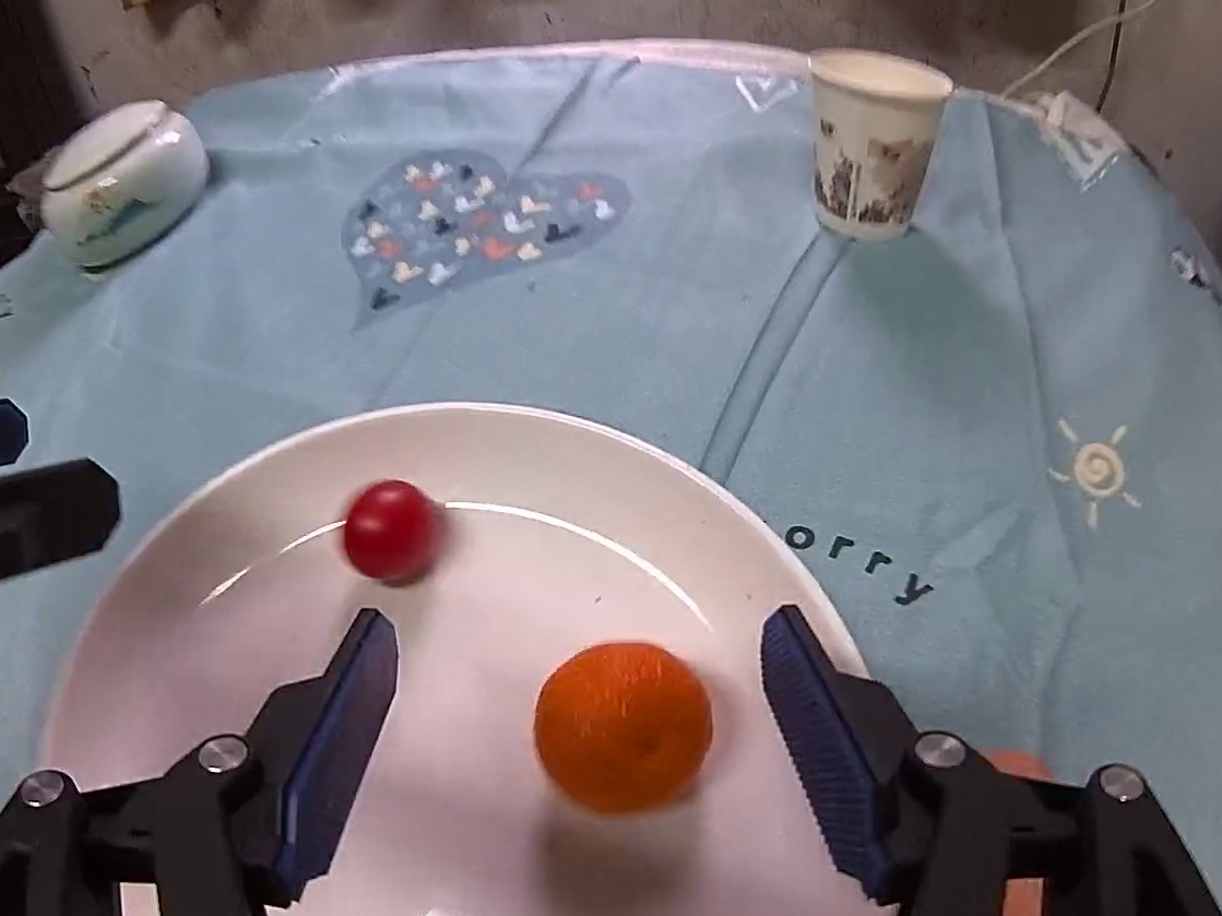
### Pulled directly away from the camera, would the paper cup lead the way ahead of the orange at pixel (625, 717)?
Yes.

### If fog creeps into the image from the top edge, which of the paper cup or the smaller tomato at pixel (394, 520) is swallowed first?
The paper cup.

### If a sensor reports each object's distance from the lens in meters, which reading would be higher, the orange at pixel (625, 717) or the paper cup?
The paper cup.

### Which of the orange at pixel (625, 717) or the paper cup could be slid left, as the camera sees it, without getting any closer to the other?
The orange.

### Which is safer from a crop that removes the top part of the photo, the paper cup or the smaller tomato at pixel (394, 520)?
The smaller tomato.

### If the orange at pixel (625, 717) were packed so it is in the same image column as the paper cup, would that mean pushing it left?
No.

